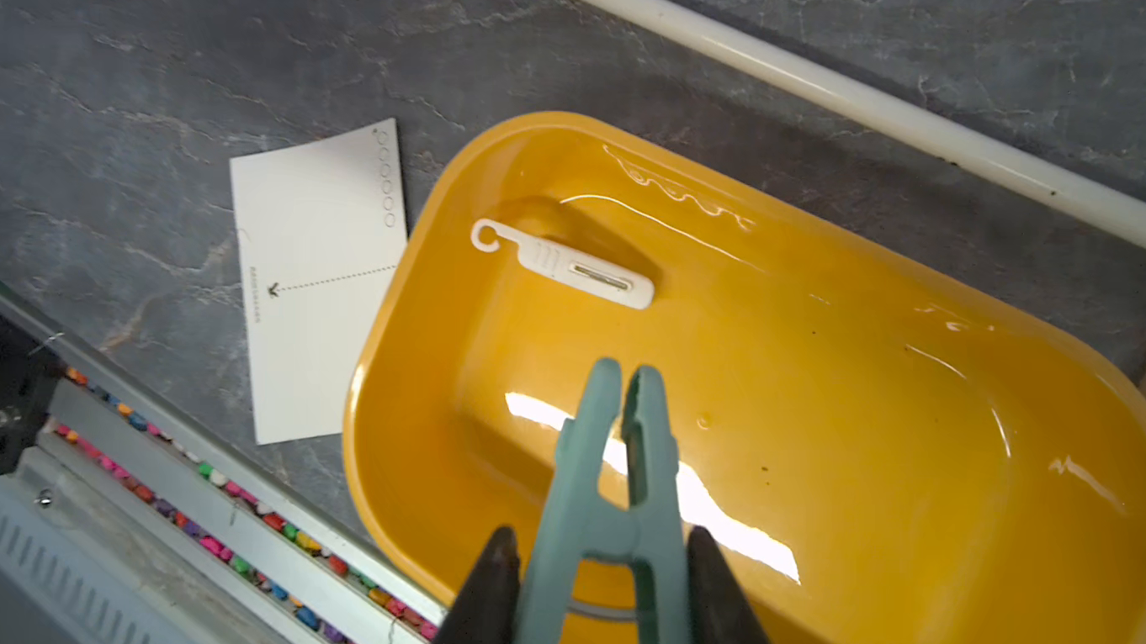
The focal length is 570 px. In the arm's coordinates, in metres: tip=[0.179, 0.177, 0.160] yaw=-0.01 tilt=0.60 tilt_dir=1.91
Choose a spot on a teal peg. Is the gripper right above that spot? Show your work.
Teal peg: at (580, 456)
Where the gripper would land: (597, 565)
Gap right in the picture ≈ -0.001 m
Gap up in the picture ≈ 0.017 m
Picture right, in the arm's axes = (cos(yaw), sin(yaw)) = (cos(-0.01), sin(-0.01)) = (1.000, -0.010)
Picture up, in the arm's axes = (-sin(yaw), cos(yaw)) = (0.010, 1.000)
Move = gap right · picture right + gap up · picture up = -0.001 · (1.000, -0.010) + 0.017 · (0.010, 1.000) = (-0.001, 0.017) m
New position = tip + move = (0.179, 0.177) + (-0.001, 0.017) = (0.178, 0.194) m
Distance to move = √((-0.001)² + 0.017²) = 0.017 m
Lined up (within 0.02 m)? 0.017 < 0.02, so yes
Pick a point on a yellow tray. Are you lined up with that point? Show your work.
Yellow tray: at (349, 435)
Where the gripper would land: (597, 565)
Gap right in the picture ≈ -0.112 m
Gap up in the picture ≈ -0.004 m
Picture right, in the arm's axes = (cos(yaw), sin(yaw)) = (cos(-0.01), sin(-0.01)) = (1.000, -0.010)
Picture up, in the arm's axes = (-sin(yaw), cos(yaw)) = (0.010, 1.000)
Move = gap right · picture right + gap up · picture up = -0.112 · (1.000, -0.010) + (-0.004) · (0.010, 1.000) = (-0.112, -0.003) m
New position = tip + move = (0.179, 0.177) + (-0.112, -0.003) = (0.067, 0.174) m
Distance to move = √((-0.112)² + (-0.003)²) = 0.112 m
Lined up (within 0.02 m)? 0.112 ≥ 0.02, so no
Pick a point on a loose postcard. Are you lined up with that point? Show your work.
Loose postcard: at (315, 284)
Where the gripper would land: (597, 565)
Gap right in the picture ≈ -0.183 m
Gap up in the picture ≈ 0.048 m
Picture right, in the arm's axes = (cos(yaw), sin(yaw)) = (cos(-0.01), sin(-0.01)) = (1.000, -0.010)
Picture up, in the arm's axes = (-sin(yaw), cos(yaw)) = (0.010, 1.000)
Move = gap right · picture right + gap up · picture up = -0.183 · (1.000, -0.010) + 0.048 · (0.010, 1.000) = (-0.183, 0.050) m
New position = tip + move = (0.179, 0.177) + (-0.183, 0.050) = (-0.004, 0.227) m
Distance to move = √((-0.183)² + 0.050²) = 0.190 m
Lined up (within 0.02 m)? 0.190 ≥ 0.02, so no
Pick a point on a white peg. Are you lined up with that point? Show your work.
White peg: at (570, 268)
Where the gripper would land: (597, 565)
Gap right in the picture ≈ -0.042 m
Gap up in the picture ≈ 0.054 m
Picture right, in the arm's axes = (cos(yaw), sin(yaw)) = (cos(-0.01), sin(-0.01)) = (1.000, -0.010)
Picture up, in the arm's axes = (-sin(yaw), cos(yaw)) = (0.010, 1.000)
Move = gap right · picture right + gap up · picture up = -0.042 · (1.000, -0.010) + 0.054 · (0.010, 1.000) = (-0.041, 0.054) m
New position = tip + move = (0.179, 0.177) + (-0.041, 0.054) = (0.138, 0.231) m
Distance to move = √((-0.041)² + 0.054²) = 0.068 m
Lined up (within 0.02 m)? 0.068 ≥ 0.02, so no
